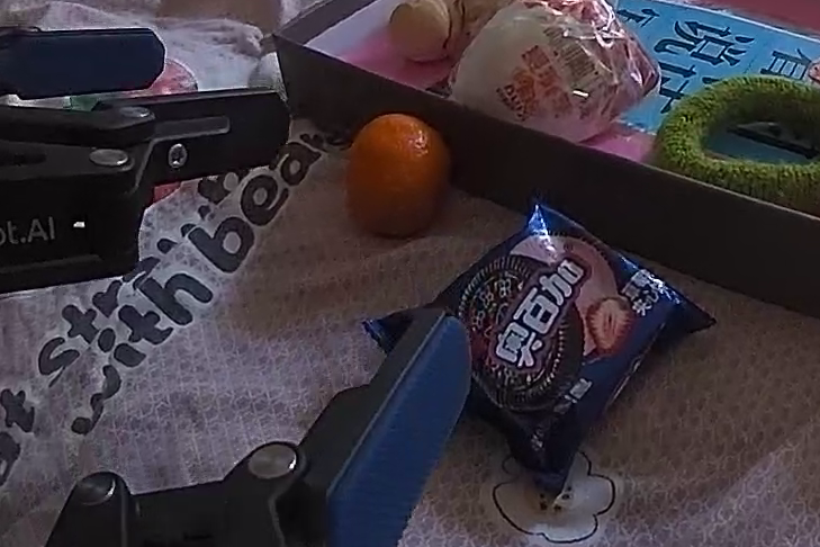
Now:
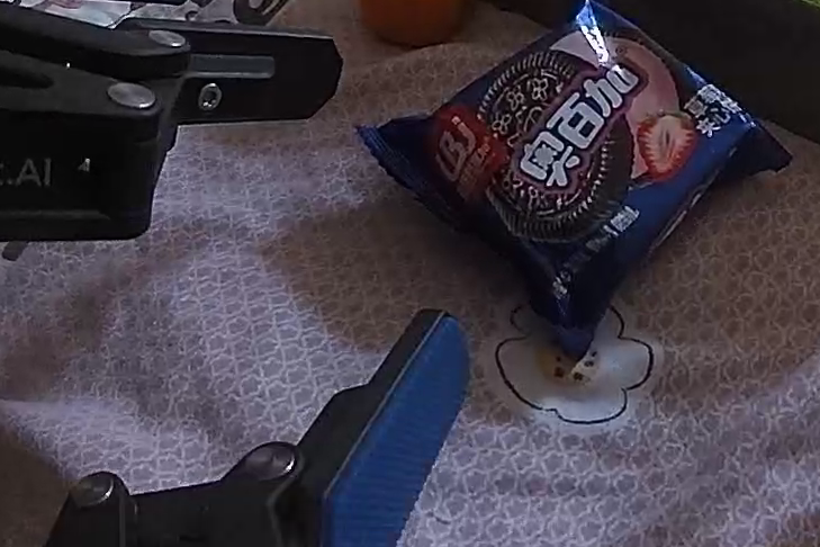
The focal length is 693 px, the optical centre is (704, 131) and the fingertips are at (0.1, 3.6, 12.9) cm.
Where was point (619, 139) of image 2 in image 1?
[572, 323]
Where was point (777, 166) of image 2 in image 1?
[707, 325]
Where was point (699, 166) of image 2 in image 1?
[636, 340]
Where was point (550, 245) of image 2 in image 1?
[526, 412]
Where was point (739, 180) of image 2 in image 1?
[677, 340]
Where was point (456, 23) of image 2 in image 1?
[432, 215]
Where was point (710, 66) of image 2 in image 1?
[645, 244]
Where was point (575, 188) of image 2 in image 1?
[540, 367]
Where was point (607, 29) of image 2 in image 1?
[555, 230]
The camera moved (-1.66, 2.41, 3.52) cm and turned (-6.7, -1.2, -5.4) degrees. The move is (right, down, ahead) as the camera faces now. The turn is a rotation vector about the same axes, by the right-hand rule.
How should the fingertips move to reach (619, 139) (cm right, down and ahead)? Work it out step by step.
In image 1: (572, 323)
Lens distortion: too large to triangulate
Depth by eye ≈ 14.1 cm
Right of the camera = (x − centre x) × depth ÷ focal length = (619 − 704) × 14.1 ÷ 693 = -1.7 cm
Down from the camera = (y − centre y) × depth ÷ focal length = (139 − 131) × 14.1 ÷ 693 = 0.2 cm
Offset = (right, down, depth) − fingertips = (-1.7, 0.2, 14.1) − (0.1, 3.6, 12.9) = (-1.8, -3.4, 1.2) cm
Between the fingers? no
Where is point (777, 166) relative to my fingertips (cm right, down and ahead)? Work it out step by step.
In image 1: (707, 325)
Lens distortion: too large to triangulate
Depth by eye ≈ 15.4 cm
Right of the camera = (x − centre x) × depth ÷ focal length = (777 − 704) × 15.4 ÷ 693 = 1.6 cm
Down from the camera = (y − centre y) × depth ÷ focal length = (166 − 131) × 15.4 ÷ 693 = 0.8 cm
Offset = (right, down, depth) − fingertips = (1.6, 0.8, 15.4) − (0.1, 3.6, 12.9) = (1.5, -2.8, 2.5) cm
Between the fingers? no
